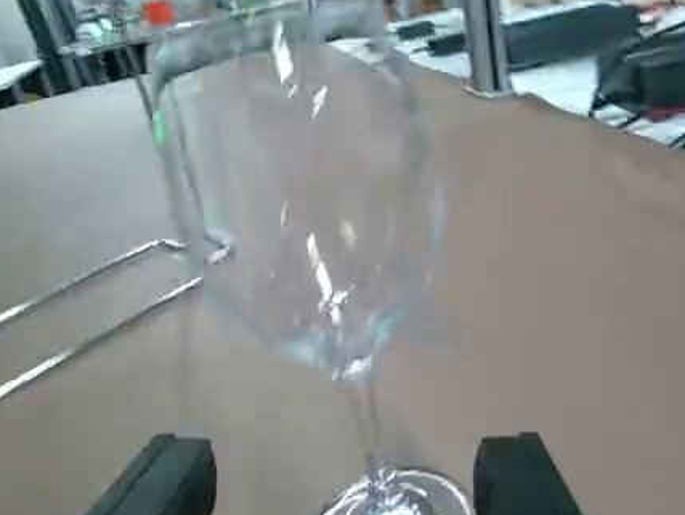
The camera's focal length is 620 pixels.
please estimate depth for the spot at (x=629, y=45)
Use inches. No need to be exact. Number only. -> 27
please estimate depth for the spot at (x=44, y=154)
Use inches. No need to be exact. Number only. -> 43
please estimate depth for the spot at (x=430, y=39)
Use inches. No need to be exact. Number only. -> 49
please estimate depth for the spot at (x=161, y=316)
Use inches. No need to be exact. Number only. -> 18
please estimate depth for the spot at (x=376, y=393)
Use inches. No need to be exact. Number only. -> 13
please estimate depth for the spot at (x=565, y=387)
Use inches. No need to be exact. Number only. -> 12
